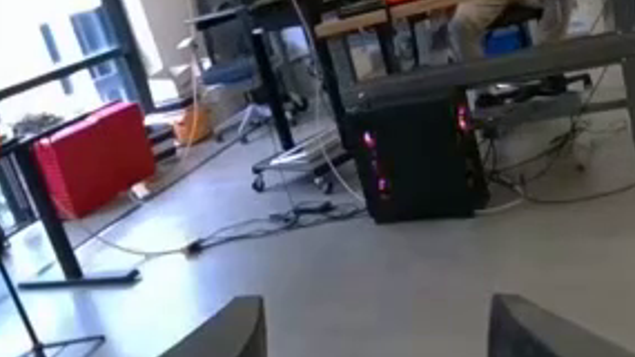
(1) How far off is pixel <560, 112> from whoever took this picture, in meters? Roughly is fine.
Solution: 3.24 m
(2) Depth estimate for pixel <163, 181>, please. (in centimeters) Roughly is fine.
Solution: 483 cm
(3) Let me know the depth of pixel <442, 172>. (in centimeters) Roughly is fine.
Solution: 306 cm
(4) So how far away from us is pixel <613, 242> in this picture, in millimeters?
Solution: 2490 mm
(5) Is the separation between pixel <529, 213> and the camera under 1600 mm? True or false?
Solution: false
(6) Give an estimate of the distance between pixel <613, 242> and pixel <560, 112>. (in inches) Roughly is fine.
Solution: 36 in
